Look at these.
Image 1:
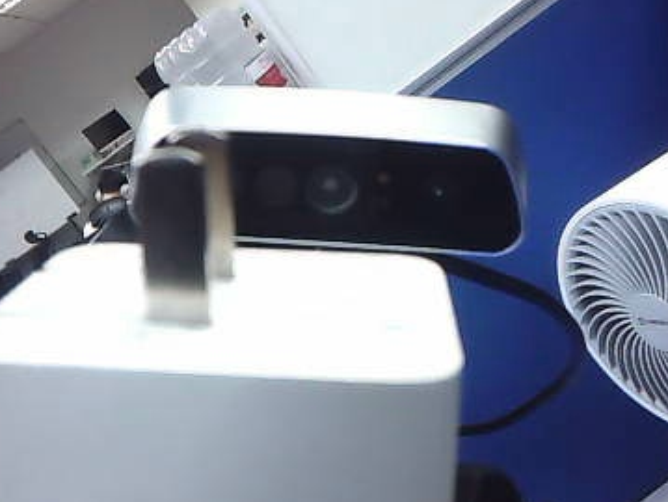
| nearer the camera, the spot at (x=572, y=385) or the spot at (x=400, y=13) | The spot at (x=572, y=385). |
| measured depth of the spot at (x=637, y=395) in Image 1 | 0.6 m. |
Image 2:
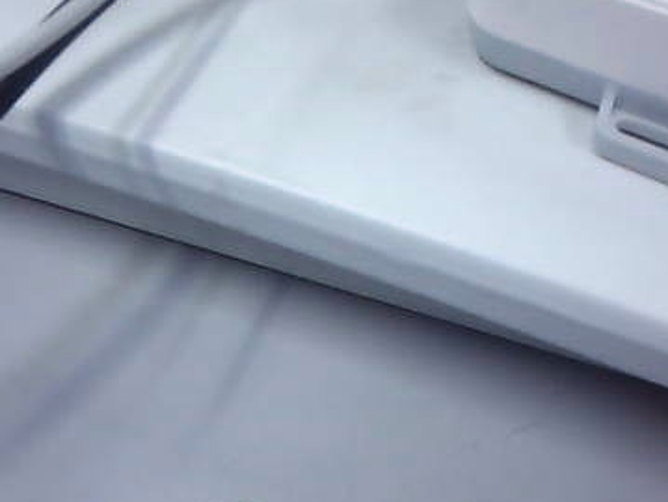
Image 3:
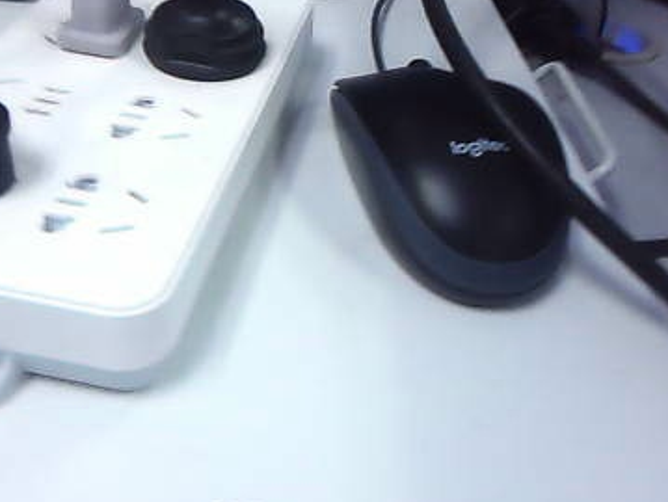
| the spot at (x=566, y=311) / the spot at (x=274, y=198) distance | 0.1 m. |
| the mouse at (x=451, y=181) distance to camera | 0.2 m. |
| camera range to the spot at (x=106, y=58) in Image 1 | 5.5 m. |
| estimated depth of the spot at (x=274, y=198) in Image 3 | 0.3 m. |
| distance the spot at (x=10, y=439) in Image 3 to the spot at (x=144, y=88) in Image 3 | 0.1 m. |
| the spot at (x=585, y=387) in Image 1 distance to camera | 0.8 m. |
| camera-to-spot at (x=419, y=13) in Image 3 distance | 0.4 m. |
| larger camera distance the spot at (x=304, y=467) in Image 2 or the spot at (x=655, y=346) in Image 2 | The spot at (x=304, y=467) in Image 2. |
